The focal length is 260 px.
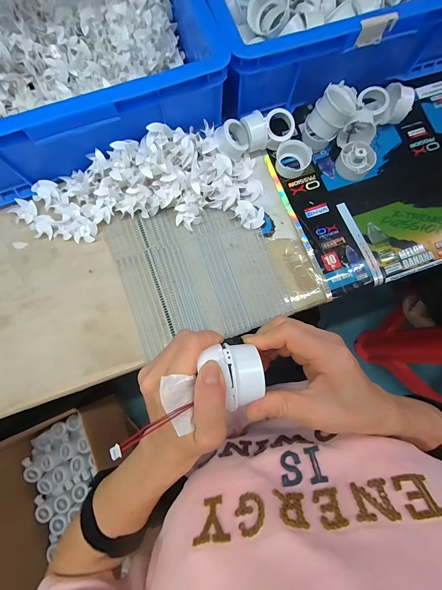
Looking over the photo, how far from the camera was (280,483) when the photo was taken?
7.86 inches

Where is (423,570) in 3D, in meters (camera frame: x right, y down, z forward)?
(0.106, 0.144, 0.137)

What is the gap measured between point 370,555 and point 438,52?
26.00 inches

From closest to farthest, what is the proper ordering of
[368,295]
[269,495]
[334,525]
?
[334,525] → [269,495] → [368,295]

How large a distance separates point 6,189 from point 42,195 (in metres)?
0.053

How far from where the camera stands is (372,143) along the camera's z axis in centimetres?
44.6

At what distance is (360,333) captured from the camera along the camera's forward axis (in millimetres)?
1046

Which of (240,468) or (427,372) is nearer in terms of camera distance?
(240,468)

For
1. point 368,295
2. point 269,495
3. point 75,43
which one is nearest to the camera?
point 269,495

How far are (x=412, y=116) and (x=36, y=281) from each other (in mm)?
658

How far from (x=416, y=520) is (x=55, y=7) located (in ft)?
2.415

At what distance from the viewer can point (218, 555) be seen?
0.545 feet

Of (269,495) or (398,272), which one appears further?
(398,272)

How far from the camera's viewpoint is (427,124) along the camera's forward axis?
45.0cm

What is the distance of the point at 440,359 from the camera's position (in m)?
0.795

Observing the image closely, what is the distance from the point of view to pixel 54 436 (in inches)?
36.21

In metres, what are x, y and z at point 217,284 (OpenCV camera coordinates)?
(-0.005, -0.016, 0.389)

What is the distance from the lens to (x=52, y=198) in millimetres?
399

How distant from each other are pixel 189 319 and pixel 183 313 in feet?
0.044

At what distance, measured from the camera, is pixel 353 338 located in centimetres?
107.7

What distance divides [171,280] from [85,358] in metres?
0.160

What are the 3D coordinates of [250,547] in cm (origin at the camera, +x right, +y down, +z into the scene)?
(1.9, 15.9, 16.5)

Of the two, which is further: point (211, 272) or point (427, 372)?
point (427, 372)
